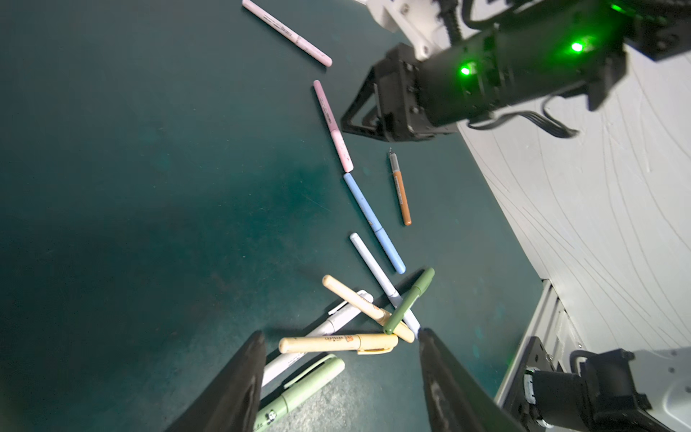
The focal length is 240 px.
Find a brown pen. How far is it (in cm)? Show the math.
Pixel: (401, 194)
Opposite edges: (392, 151), (408, 225)
Size in the image = sqrt((408 - 392)^2 + (225 - 151)^2) = 76 px
Physical size: about 11.5 cm
Distance = focal length * physical size / size in the image = 240 * 11.5 / 76 = 36.3 cm
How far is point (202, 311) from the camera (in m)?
0.185
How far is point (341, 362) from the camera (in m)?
0.217
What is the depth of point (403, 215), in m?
0.355
